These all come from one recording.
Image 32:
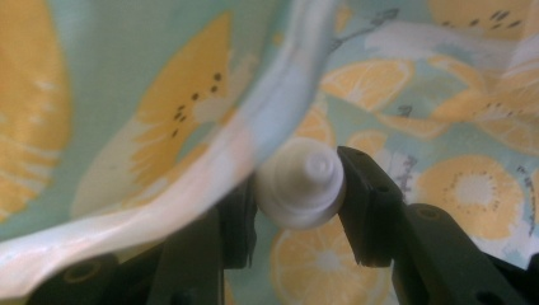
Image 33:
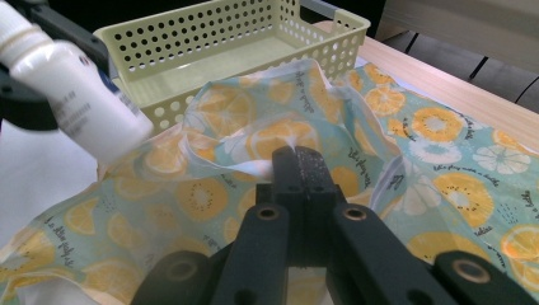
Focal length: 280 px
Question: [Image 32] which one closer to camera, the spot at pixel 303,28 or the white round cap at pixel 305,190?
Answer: white round cap at pixel 305,190

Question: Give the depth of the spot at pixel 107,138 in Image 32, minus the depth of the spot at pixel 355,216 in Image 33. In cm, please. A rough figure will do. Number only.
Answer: 5

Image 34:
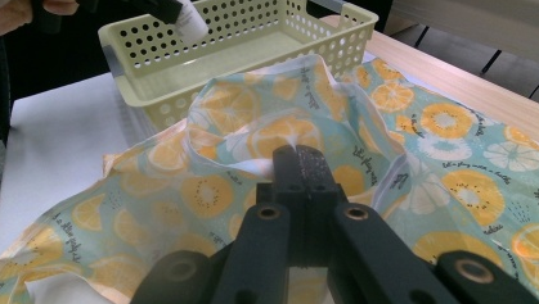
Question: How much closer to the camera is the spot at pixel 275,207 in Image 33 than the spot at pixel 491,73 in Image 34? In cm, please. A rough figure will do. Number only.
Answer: 142

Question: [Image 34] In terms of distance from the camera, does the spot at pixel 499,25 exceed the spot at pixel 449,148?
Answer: yep

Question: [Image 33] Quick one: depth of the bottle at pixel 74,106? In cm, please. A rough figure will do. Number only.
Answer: 11

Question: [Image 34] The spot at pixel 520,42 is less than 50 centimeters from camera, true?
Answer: nope

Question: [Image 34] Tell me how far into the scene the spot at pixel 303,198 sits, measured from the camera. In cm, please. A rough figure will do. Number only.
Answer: 8

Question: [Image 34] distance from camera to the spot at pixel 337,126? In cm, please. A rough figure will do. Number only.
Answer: 14

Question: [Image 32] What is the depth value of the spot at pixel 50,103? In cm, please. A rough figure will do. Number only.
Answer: 11

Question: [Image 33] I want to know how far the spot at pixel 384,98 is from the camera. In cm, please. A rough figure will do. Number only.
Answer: 33

